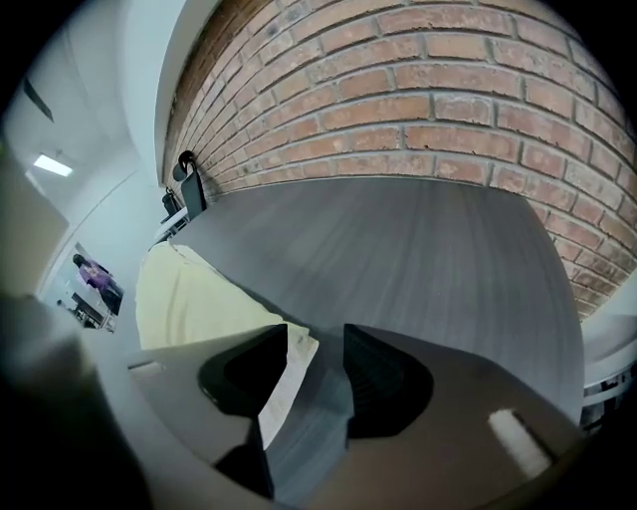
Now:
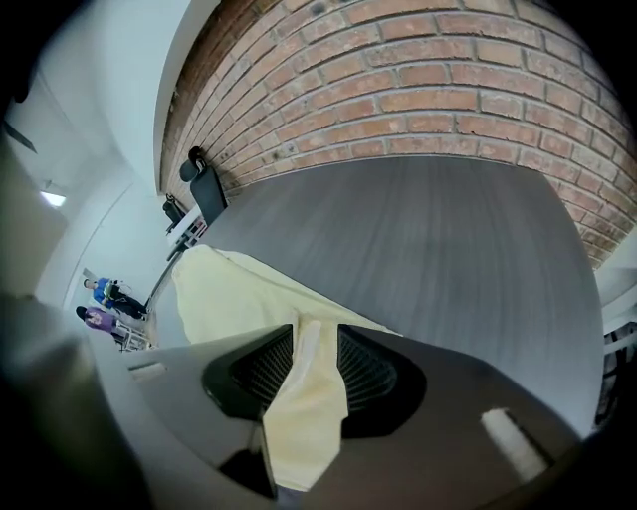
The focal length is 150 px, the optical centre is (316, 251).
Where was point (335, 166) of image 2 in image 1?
[290, 185]
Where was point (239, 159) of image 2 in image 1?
[220, 169]
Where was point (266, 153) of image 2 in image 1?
[238, 167]
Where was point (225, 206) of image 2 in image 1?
[202, 211]
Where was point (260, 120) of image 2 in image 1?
[232, 135]
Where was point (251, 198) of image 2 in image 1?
[219, 207]
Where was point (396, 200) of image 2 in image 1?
[304, 224]
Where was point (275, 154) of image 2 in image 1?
[245, 168]
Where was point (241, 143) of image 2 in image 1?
[220, 155]
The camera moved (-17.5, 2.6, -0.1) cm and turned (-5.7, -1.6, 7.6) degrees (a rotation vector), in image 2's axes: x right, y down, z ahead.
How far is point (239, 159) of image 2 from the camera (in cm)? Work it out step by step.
In image 1: (220, 169)
Lens distortion: too large to triangulate
Depth ≈ 66.6 cm
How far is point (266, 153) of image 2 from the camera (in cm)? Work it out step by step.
In image 1: (238, 167)
Lens distortion: too large to triangulate
Depth ≈ 56.8 cm
